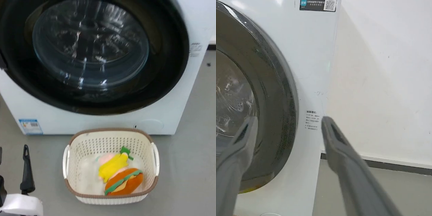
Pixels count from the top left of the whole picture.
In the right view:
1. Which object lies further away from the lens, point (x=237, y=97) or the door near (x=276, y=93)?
point (x=237, y=97)
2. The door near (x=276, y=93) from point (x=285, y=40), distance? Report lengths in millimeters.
110mm or so.
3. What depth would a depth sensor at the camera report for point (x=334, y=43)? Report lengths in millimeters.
339mm, roughly.
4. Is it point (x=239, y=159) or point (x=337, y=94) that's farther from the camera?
Farther: point (x=337, y=94)
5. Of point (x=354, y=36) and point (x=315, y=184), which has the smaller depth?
The nearer one is point (x=315, y=184).
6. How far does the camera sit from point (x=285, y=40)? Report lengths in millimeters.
Roughly 337mm from the viewpoint.
